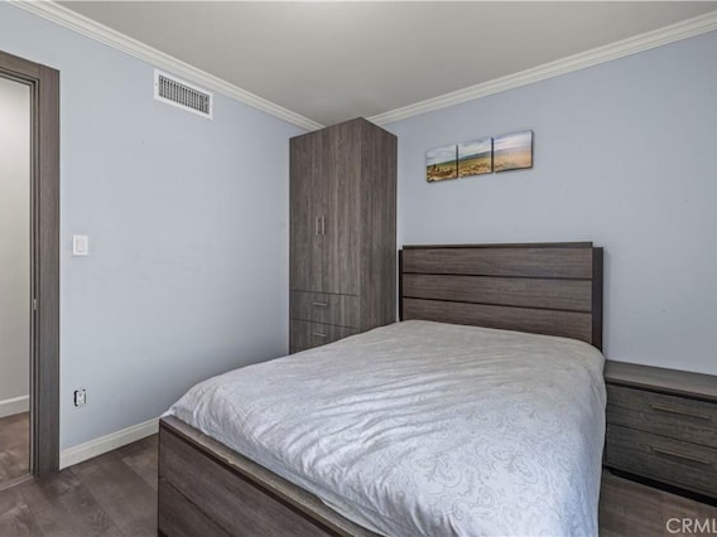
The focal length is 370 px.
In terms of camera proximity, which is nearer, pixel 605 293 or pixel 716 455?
pixel 716 455

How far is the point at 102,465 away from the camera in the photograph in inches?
82.3

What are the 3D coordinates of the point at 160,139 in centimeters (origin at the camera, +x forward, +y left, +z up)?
(246, 131, 86)

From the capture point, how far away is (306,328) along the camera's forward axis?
3.34 metres

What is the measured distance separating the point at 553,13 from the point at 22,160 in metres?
3.75

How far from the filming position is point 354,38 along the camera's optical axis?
2.19m

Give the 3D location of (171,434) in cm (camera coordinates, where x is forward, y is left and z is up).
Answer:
(142, 72, -64)

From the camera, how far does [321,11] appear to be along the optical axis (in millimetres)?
1965

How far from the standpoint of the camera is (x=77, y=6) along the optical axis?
197 cm

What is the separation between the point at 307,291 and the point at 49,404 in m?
1.84

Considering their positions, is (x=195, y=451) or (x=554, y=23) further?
(x=554, y=23)

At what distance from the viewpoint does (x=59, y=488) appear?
1.89m

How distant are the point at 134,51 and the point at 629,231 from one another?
10.7 feet

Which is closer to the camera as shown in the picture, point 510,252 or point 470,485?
point 470,485

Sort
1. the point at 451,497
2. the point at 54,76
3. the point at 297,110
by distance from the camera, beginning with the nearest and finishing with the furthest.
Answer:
1. the point at 451,497
2. the point at 54,76
3. the point at 297,110

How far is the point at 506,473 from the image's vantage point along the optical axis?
846 mm

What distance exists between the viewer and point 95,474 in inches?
79.1

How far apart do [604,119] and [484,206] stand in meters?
0.92

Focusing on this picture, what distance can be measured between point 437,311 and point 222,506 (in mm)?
2037

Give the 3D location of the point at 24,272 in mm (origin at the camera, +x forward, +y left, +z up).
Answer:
(2866, 2564, -34)

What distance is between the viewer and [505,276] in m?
2.54

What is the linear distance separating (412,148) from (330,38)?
4.15 feet

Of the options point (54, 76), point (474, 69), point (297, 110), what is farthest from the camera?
point (297, 110)
